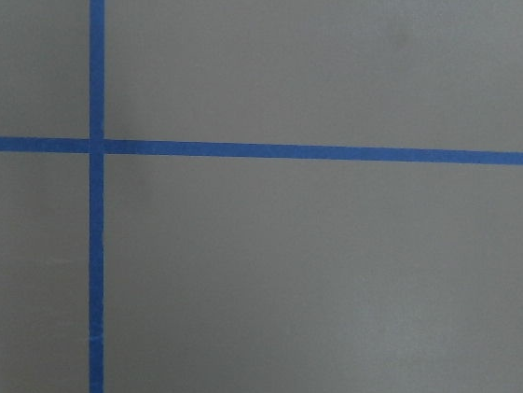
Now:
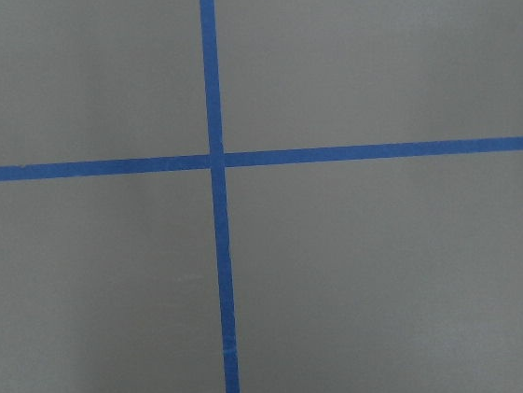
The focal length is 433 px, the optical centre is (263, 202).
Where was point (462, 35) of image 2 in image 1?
[352, 45]
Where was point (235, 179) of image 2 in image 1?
[115, 166]
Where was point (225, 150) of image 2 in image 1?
[105, 136]
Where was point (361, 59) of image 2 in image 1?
[250, 58]
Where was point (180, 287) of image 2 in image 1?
[48, 271]
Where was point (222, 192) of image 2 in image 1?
[99, 178]
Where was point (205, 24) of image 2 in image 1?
[94, 8]
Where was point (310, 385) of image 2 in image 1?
[177, 378]
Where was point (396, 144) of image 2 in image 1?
[279, 145]
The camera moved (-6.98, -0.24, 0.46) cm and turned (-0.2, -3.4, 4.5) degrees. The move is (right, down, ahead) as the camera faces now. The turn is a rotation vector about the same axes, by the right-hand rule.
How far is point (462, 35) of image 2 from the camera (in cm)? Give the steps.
Match in image 1: (352, 45)
Lens distortion: small
Corrected for the turn = (352, 45) rotated by (0.2, 3.4, -4.5) degrees = (366, 34)
Disparity in x = 366 - 462 = -96 px
Pixels from centre = 366 - 263 = 103 px
Depth = (focal length * move right - pixels from centre * move ahead) / disparity = (433 * (-6.98) - 103 * 0.46) / (-96) = (-3022.34 - 47.38) / (-96) = -3069.72 / (-96) = 32.0 cm
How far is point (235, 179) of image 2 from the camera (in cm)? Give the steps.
Match in image 1: (115, 166)
Lens distortion: small
Corrected for the turn = (115, 166) rotated by (0.2, 3.4, -4.5) degrees = (141, 176)
Disparity in x = 141 - 235 = -94 px
Pixels from centre = 141 - 263 = -122 px
Depth = (focal length * move right - pixels from centre * move ahead) / disparity = (433 * (-6.98) - (-122) * 0.46) / (-94) = (-3022.34 - (-56.12)) / (-94) = -2966.22 / (-94) = 31.6 cm
